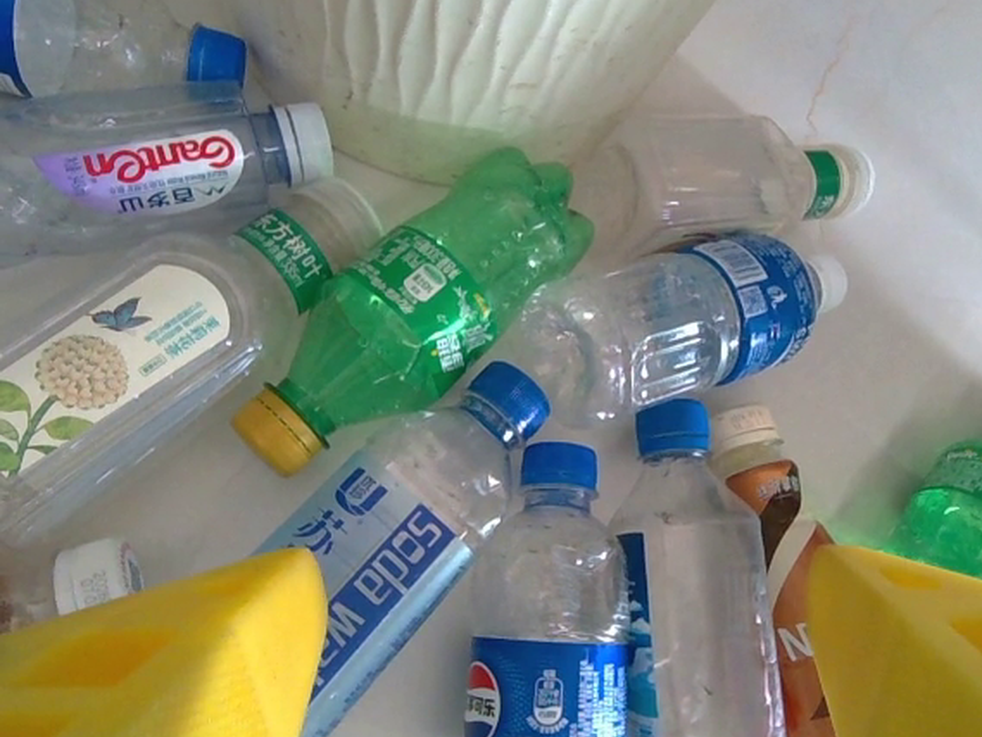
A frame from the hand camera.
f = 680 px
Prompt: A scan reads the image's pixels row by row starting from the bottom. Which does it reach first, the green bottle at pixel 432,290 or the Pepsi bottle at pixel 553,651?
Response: The Pepsi bottle.

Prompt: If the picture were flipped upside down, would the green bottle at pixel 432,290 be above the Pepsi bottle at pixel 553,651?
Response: No.

